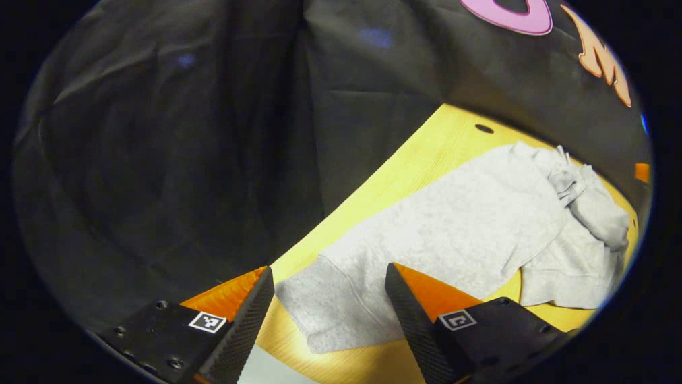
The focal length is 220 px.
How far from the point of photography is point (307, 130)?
670mm

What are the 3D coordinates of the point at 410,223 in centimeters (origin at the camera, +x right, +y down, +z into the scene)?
(7.6, 3.9, 22.4)

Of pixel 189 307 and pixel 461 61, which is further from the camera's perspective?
pixel 461 61

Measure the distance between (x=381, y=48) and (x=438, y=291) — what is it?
0.625 m

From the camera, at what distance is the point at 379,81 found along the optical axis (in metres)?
0.540

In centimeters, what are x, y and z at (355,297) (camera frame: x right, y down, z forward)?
(1.2, 9.5, 15.2)

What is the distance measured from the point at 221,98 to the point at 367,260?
38.6 cm

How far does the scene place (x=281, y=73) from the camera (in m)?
0.445

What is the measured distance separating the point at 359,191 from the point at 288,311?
17.4cm

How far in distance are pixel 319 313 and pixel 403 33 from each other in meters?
0.672

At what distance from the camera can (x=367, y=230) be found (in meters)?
0.214

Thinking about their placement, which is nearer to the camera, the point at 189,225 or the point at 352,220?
the point at 352,220

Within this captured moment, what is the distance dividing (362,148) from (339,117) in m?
0.147

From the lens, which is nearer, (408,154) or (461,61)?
(408,154)

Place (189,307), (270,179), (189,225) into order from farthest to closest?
(270,179), (189,225), (189,307)

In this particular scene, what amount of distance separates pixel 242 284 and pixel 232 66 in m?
0.403

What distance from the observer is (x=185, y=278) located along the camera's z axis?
416 millimetres

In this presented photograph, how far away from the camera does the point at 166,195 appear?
305 mm

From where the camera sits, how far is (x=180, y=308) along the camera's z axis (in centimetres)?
6.5

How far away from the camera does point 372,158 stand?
74.2cm

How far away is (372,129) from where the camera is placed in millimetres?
659

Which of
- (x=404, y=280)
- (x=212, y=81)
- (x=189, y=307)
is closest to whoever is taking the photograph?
(x=189, y=307)

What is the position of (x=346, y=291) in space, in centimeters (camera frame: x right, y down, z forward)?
(0.6, 9.1, 15.6)
